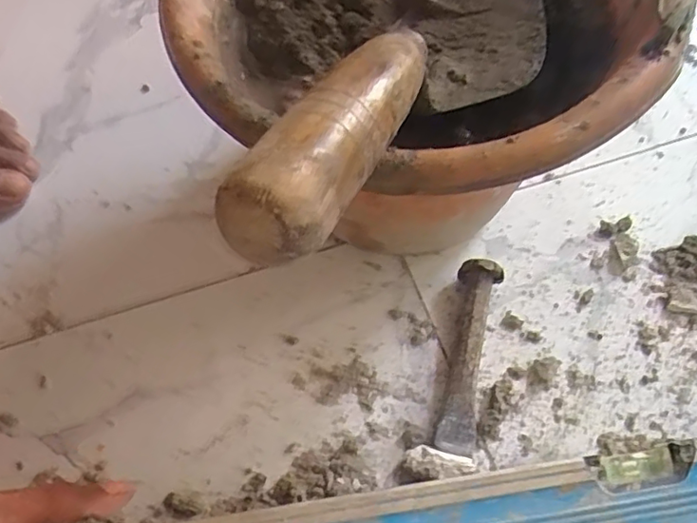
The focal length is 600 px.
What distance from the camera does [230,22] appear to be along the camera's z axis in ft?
1.035

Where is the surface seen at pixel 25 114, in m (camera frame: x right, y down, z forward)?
(-0.235, -0.107, 0.439)

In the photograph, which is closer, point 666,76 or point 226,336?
point 666,76

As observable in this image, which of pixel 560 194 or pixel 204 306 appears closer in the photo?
pixel 204 306

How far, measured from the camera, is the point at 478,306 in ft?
1.196

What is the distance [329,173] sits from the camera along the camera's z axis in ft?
0.577

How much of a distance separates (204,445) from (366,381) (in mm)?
100

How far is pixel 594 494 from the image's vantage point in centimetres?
30.6

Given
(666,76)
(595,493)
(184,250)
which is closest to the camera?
(666,76)

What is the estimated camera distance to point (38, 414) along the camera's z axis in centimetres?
35.1

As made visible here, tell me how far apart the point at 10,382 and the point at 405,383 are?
0.235 metres

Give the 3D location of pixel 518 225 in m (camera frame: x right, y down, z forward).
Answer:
(0.116, -0.024, 0.410)

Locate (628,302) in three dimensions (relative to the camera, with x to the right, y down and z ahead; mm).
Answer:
(179, 26, 386)

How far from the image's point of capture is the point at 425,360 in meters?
0.369

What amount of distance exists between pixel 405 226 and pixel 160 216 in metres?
0.175

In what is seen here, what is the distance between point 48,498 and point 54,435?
0.120 m

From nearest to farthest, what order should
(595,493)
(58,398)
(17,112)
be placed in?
(595,493), (58,398), (17,112)

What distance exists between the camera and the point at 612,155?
43.7 centimetres

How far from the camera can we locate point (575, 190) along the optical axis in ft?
1.392

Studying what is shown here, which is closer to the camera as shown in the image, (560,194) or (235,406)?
(235,406)

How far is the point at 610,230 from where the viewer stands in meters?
0.403

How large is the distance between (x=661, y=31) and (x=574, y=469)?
0.210m

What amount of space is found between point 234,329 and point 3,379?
138 millimetres
